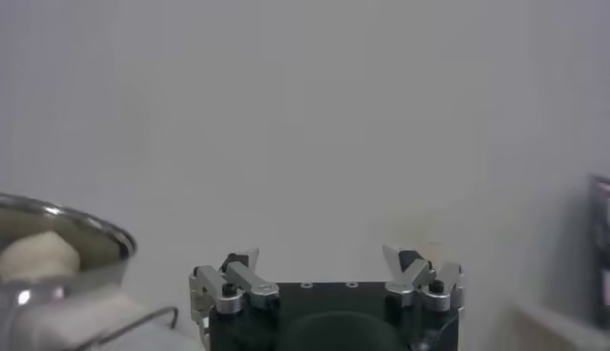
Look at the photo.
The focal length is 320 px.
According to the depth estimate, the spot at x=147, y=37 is 27.3 in from the camera.
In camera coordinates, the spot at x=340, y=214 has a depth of 24.8 in.
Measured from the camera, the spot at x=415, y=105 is 25.1 in away.
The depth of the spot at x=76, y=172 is 26.9 in.
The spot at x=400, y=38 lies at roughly 25.6 in from the camera.
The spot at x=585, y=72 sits 24.4 in from the camera.
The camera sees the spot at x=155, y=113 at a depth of 26.7 in.
